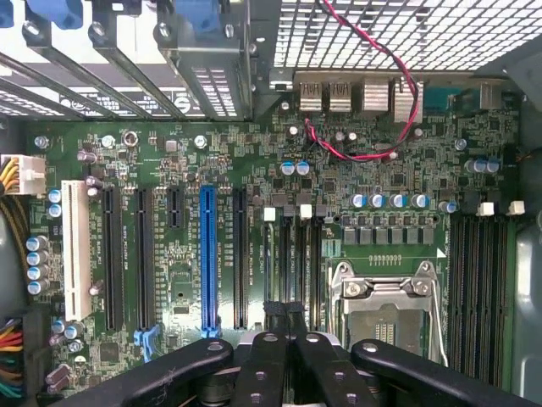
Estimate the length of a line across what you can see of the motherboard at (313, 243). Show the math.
Real span ≈ 31.3 cm
Opposite edges: (48, 254), (513, 235)
Span in the image = √((513 − 48)² + (254 − 235)²) = 465 px
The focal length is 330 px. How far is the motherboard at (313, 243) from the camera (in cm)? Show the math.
Distance from the camera = focal length × real span / span in the image = 330 × 31.3 / 465 = 22.2 cm
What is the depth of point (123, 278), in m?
0.22
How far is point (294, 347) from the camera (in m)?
0.11
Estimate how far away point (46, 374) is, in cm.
21.1
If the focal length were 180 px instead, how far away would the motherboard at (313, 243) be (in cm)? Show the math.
Distance from the camera = focal length × real span / span in the image = 180 × 31.3 / 465 = 12.1 cm
